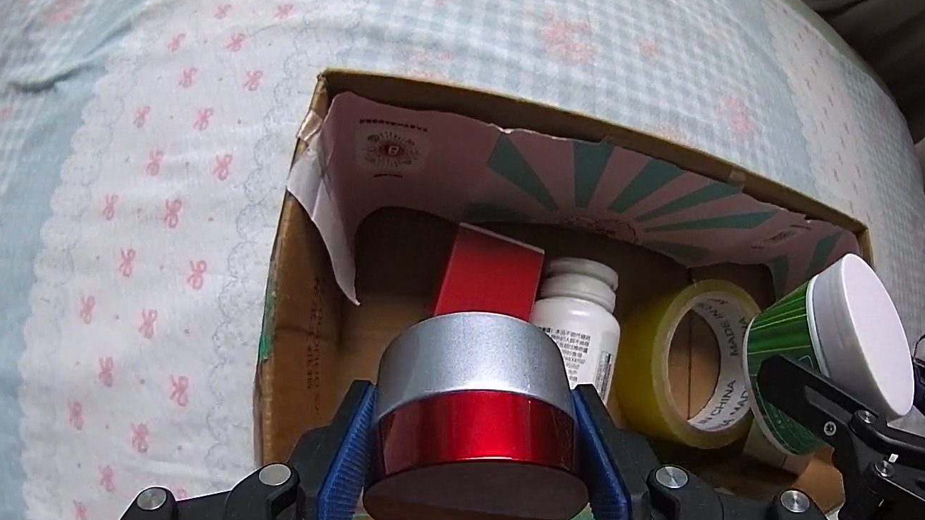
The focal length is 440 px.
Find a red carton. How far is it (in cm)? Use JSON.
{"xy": [486, 272], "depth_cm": 18.5}
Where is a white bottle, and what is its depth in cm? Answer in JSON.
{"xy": [578, 323], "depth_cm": 19.1}
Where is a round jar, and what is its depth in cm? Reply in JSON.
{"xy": [474, 415], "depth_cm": 8.7}
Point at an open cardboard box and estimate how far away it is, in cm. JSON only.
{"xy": [301, 344], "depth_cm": 13.4}
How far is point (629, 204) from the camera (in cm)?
20.1
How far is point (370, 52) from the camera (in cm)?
23.9
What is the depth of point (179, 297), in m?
0.19
